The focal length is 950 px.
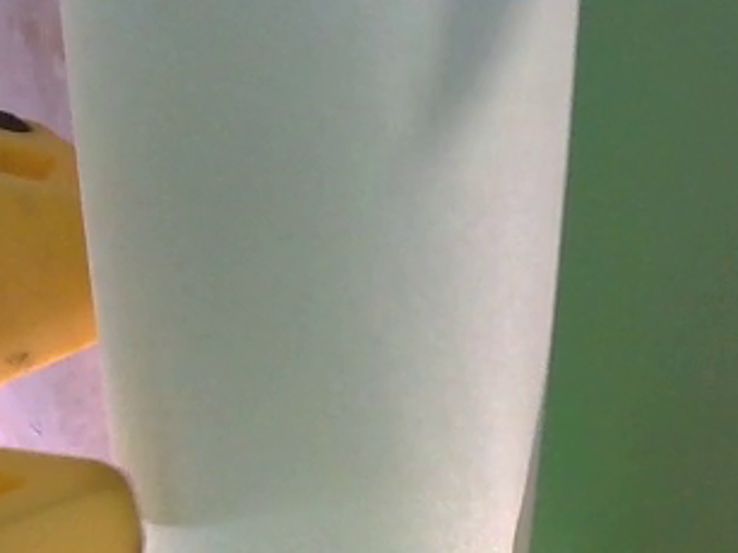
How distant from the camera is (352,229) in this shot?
0.11m

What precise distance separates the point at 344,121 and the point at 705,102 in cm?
4.5

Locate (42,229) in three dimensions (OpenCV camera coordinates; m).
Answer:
(-0.050, -0.007, 0.156)

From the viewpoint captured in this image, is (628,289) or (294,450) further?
(294,450)

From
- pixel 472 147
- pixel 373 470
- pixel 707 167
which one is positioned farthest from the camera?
pixel 373 470

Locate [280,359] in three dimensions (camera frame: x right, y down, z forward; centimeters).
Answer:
(-1.1, 1.0, 12.2)

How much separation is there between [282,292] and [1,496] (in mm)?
38

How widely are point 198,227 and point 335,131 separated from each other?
2.7 centimetres

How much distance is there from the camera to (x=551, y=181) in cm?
8.8

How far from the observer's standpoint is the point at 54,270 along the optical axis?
0.16 m

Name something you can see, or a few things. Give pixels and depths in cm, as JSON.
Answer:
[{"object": "darker green underside", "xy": [731, 157], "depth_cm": 7.3}]

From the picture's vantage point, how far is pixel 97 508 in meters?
0.10

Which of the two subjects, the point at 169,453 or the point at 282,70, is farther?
the point at 169,453

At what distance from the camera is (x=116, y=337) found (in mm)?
142

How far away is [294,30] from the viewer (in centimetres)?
10.8

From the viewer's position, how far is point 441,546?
11.2cm

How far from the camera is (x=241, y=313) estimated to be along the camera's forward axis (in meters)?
0.12

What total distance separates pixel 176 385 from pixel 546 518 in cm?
6.2
